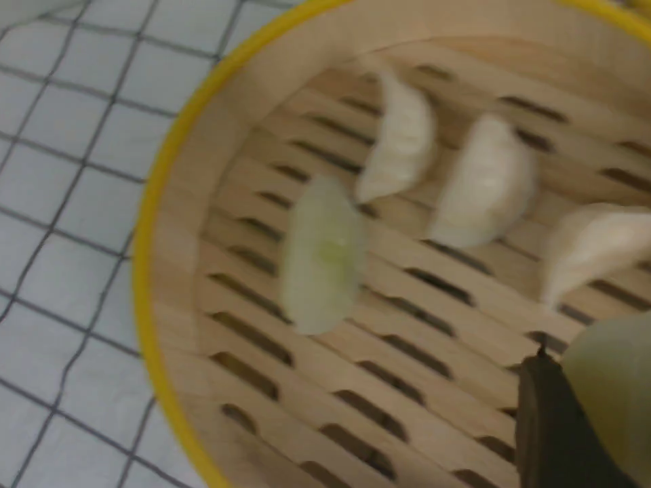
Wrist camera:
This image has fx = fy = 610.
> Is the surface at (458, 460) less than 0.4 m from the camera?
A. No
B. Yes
B.
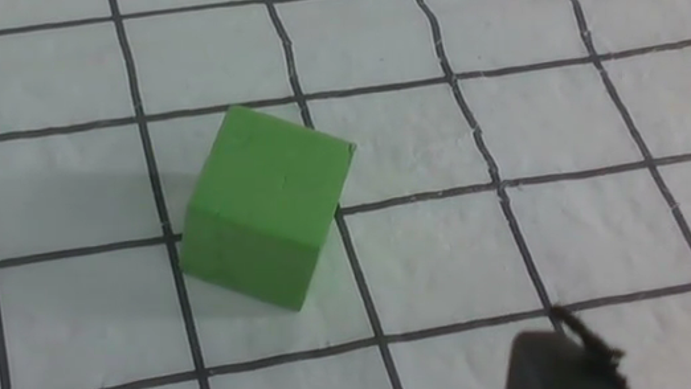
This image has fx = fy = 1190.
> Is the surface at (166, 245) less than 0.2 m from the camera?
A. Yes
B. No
B.
